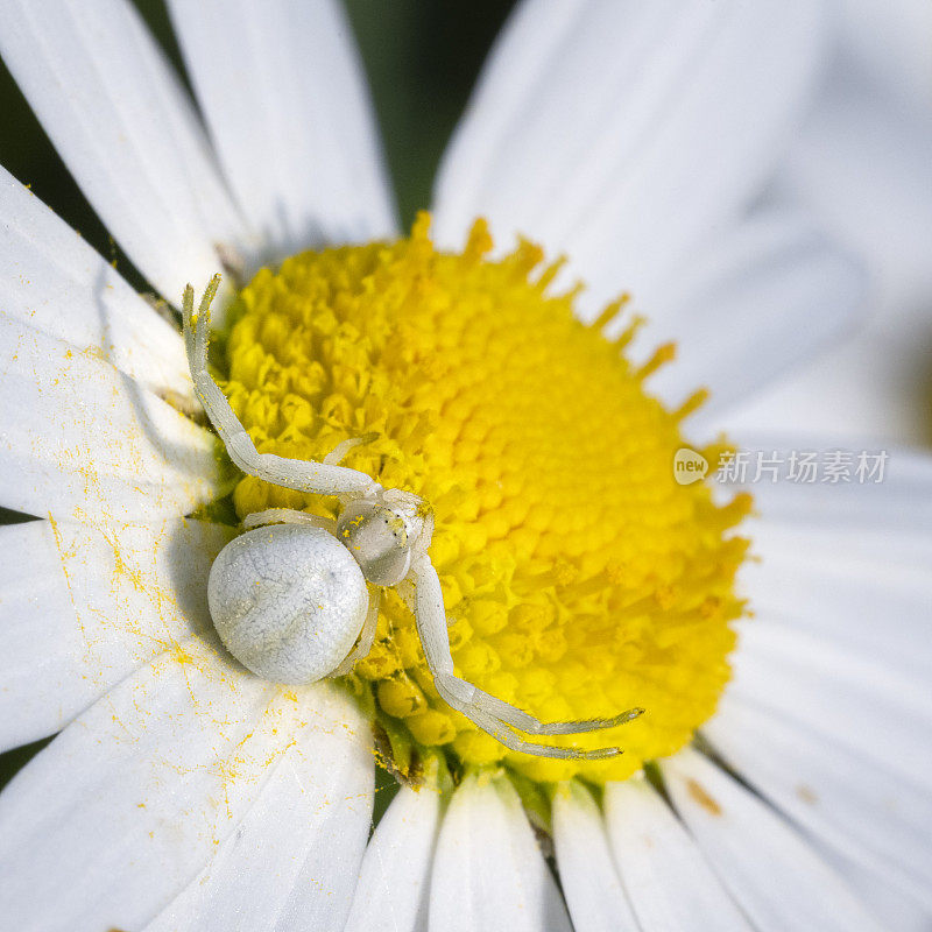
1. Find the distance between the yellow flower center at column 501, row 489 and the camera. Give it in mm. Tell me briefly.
Looks like 56 millimetres.
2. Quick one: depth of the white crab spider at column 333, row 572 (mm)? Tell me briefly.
The camera is 51 millimetres from the white crab spider at column 333, row 572.
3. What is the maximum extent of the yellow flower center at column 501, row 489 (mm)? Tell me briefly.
21 millimetres end to end.
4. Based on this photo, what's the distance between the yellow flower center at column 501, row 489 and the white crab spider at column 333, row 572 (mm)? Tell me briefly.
About 8 millimetres apart.
